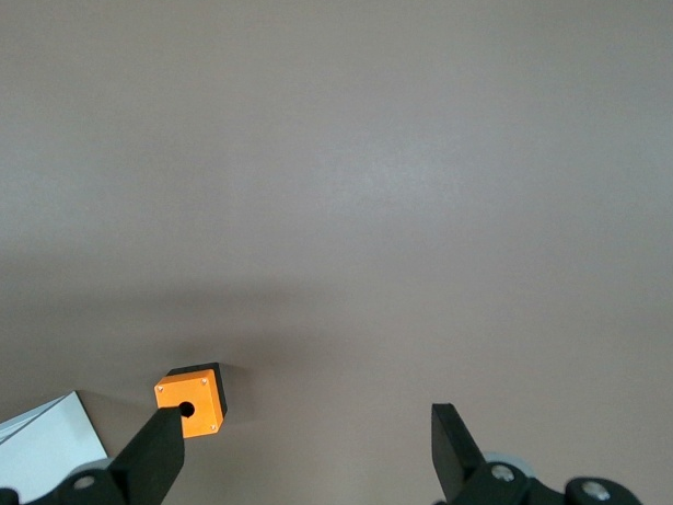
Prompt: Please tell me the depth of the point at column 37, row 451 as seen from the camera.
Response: About 492 millimetres.

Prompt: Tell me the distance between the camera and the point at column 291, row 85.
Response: About 587 millimetres.

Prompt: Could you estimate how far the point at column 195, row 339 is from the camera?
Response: About 608 millimetres.

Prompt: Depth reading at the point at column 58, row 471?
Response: About 514 millimetres.

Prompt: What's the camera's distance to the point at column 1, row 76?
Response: About 568 millimetres.

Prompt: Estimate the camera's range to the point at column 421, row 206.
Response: About 607 millimetres.

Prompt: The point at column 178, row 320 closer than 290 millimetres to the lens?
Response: No.

